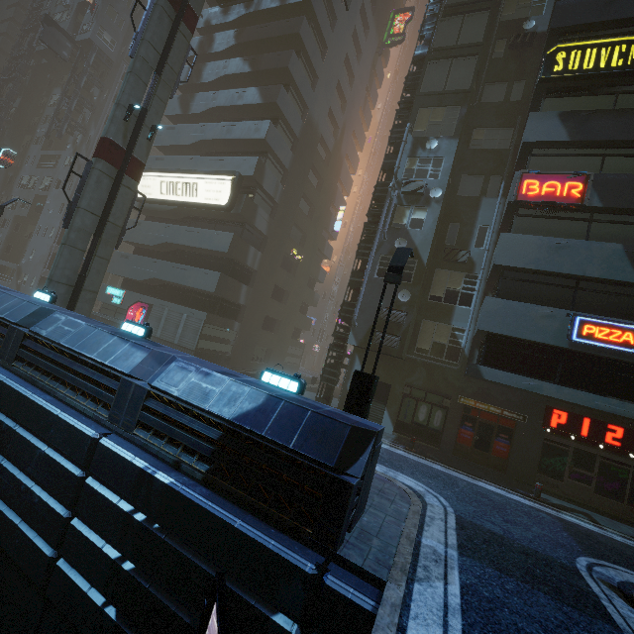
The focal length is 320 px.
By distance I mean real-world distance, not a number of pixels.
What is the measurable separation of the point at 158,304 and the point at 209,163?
38.5 ft

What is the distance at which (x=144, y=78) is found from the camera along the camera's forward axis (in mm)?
15922

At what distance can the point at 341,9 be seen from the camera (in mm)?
28672

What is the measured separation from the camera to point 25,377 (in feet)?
32.2

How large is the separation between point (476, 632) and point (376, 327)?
1298 cm

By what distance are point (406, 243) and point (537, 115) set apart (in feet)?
25.9

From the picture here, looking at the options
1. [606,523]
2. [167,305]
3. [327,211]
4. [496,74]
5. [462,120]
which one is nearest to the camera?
[606,523]

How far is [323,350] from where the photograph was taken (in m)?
54.1

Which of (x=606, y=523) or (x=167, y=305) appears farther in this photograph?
(x=167, y=305)

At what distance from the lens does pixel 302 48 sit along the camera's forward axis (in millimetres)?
25484

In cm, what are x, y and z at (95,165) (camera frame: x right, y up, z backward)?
(-1045, 713, -1496)

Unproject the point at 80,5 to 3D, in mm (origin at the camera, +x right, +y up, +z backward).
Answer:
(-29440, 38821, -39500)

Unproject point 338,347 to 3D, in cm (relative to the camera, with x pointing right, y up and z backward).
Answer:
(128, -182, -1905)

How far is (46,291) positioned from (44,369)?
543 centimetres

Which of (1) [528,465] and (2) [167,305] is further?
(2) [167,305]

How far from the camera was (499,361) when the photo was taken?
1348cm

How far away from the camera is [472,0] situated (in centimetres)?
1861

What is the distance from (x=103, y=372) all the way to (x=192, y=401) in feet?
11.0

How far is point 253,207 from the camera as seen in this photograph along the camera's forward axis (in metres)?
23.9

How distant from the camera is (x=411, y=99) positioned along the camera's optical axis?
20.6 m

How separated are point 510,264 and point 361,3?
34242mm

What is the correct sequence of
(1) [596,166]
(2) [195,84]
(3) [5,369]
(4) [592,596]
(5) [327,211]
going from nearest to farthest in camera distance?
(4) [592,596]
(3) [5,369]
(1) [596,166]
(2) [195,84]
(5) [327,211]

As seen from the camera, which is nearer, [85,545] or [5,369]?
[85,545]
